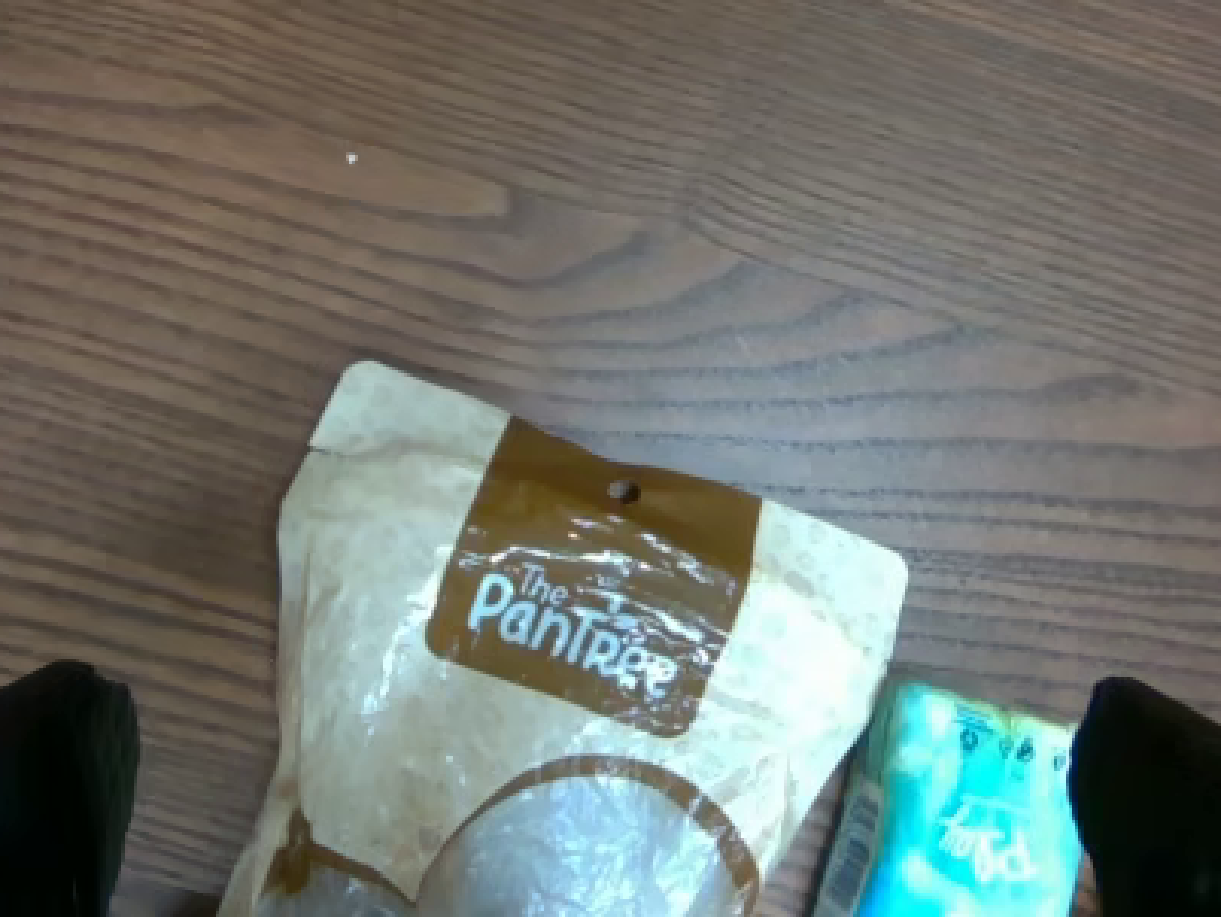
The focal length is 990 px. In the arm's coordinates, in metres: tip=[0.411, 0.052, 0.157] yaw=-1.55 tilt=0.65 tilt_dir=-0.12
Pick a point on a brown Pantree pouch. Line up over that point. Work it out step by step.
Brown Pantree pouch: pixel (587, 633)
Where the gripper would land: (530, 625)
Offset right in the image ~ 0.014 m
Offset up in the image ~ -0.002 m
Image right, in the arm's axes = (cos(yaw), sin(yaw)) = (cos(-1.55), sin(-1.55)) = (0.021, -1.000)
Image up, in the arm's axes = (-sin(yaw), cos(yaw)) = (1.000, 0.021)
Move = offset right * image right + offset up * image up = 0.014 * (0.021, -1.000) + (-0.002) * (1.000, 0.021) = (-0.002, -0.014) m
New position = tip + move = (0.411, 0.052) + (-0.002, -0.014) = (0.409, 0.038) m
Length of the move = sqrt((-0.002)**2 + (-0.014)**2) = 0.014 m
Lined up before moving (within 0.02 m)? 0.014 < 0.02, so yes
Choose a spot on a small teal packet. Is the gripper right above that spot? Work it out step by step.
Small teal packet: pixel (961, 845)
Where the gripper would land: (530, 625)
Offset right in the image ~ 0.102 m
Offset up in the image ~ -0.050 m
Image right, in the arm's axes = (cos(yaw), sin(yaw)) = (cos(-1.55), sin(-1.55)) = (0.021, -1.000)
Image up, in the arm's axes = (-sin(yaw), cos(yaw)) = (1.000, 0.021)
Move = offset right * image right + offset up * image up = 0.102 * (0.021, -1.000) + (-0.050) * (1.000, 0.021) = (-0.048, -0.103) m
New position = tip + move = (0.411, 0.052) + (-0.048, -0.103) = (0.363, -0.051) m
Length of the move = sqrt((-0.048)**2 + (-0.103)**2) = 0.114 m
Lined up (within 0.02 m)? 0.114 >= 0.02, so no
